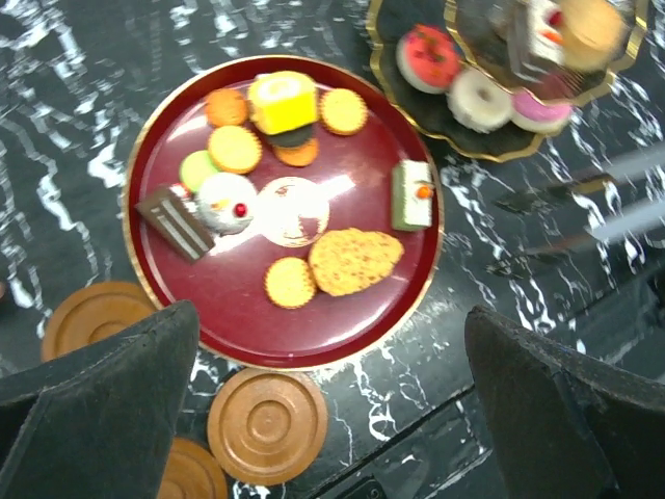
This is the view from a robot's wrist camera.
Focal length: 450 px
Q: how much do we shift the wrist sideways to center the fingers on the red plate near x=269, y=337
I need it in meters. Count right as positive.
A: -0.061
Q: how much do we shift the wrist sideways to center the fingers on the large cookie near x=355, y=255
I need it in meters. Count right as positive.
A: 0.021
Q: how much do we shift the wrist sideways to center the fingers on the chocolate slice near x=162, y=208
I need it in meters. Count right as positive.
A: -0.143
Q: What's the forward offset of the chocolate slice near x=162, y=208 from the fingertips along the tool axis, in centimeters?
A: 18.7
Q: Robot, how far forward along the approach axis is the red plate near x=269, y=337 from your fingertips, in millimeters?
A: 129
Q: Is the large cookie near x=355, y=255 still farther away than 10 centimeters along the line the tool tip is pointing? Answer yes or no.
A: Yes
